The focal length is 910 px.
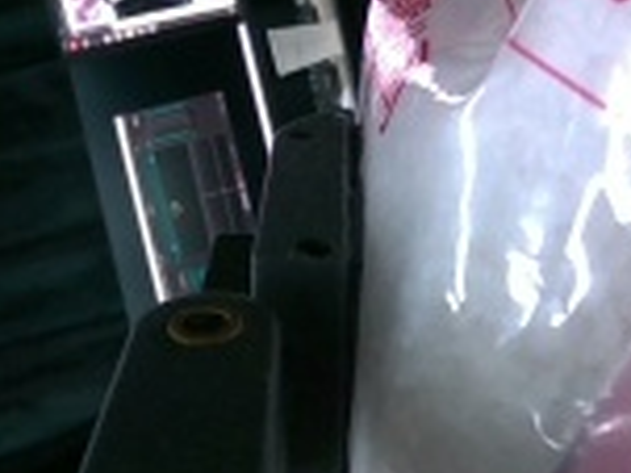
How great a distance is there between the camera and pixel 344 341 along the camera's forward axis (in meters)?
0.092

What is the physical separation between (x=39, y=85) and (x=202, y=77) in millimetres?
769

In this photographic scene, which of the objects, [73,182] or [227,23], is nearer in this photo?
[227,23]

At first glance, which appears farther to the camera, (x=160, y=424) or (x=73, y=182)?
(x=73, y=182)

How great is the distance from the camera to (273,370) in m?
0.073

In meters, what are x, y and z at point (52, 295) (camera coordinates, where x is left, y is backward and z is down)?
(0.714, -2.538, 0.157)

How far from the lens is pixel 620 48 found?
0.211ft

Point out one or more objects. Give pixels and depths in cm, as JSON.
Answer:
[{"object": "bag", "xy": [616, 173], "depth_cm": 6.5}]

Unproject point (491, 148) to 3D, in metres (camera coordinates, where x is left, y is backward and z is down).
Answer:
(-0.015, -0.076, -0.007)

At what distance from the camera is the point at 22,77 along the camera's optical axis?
8.230ft

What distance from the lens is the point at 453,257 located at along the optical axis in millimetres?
79

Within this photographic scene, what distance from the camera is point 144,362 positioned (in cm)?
7.4

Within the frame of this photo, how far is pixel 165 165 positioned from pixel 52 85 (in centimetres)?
72.0

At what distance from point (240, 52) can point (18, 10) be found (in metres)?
0.910

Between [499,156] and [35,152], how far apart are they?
256.9 centimetres

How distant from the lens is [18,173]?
8.269 ft

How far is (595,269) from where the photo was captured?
66 millimetres

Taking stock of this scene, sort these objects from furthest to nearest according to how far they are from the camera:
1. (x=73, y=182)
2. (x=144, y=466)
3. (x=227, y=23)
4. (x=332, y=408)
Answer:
1. (x=73, y=182)
2. (x=227, y=23)
3. (x=332, y=408)
4. (x=144, y=466)
